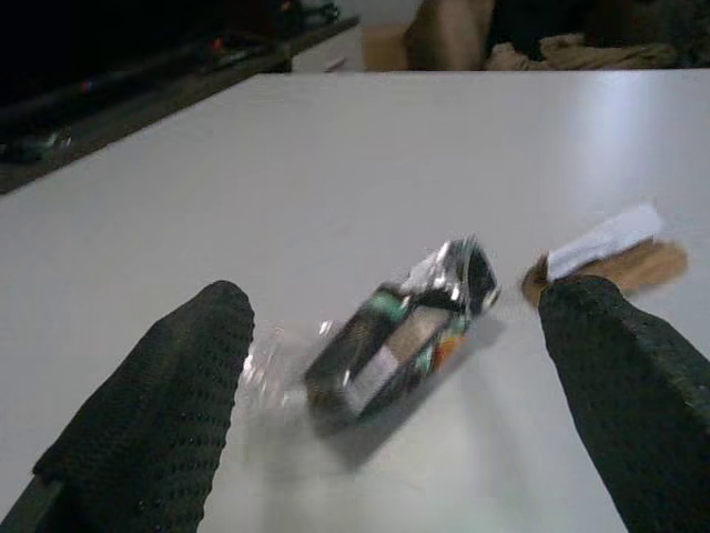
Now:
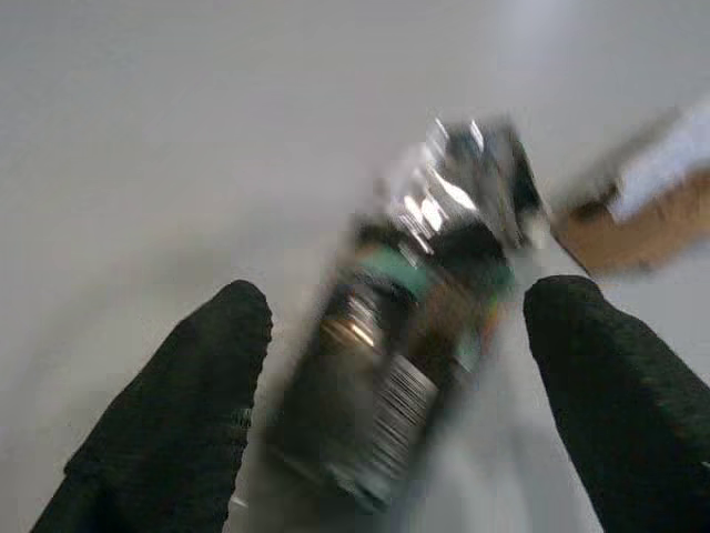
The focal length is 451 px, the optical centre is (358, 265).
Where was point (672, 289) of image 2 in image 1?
hidden
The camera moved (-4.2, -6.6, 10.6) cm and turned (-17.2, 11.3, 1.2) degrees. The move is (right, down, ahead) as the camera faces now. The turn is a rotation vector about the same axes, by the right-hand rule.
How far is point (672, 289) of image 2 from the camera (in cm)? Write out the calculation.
In image 1: hidden, so can't triangulate
Estimated depth ~ 15.4 cm
